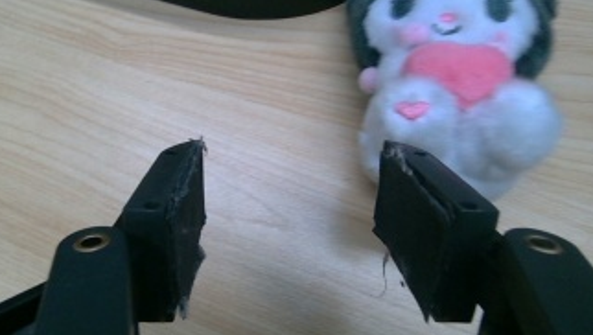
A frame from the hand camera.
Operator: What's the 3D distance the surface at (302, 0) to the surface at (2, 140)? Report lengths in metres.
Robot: Around 0.149 metres, point to point.
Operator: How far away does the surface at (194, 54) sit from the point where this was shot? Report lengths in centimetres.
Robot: The depth is 18.5 centimetres.
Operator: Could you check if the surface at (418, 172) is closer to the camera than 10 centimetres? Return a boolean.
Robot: true
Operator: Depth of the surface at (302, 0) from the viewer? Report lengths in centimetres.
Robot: The surface at (302, 0) sits about 19.6 centimetres away.
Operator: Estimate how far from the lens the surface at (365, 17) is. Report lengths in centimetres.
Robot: It's roughly 15.3 centimetres from the lens.
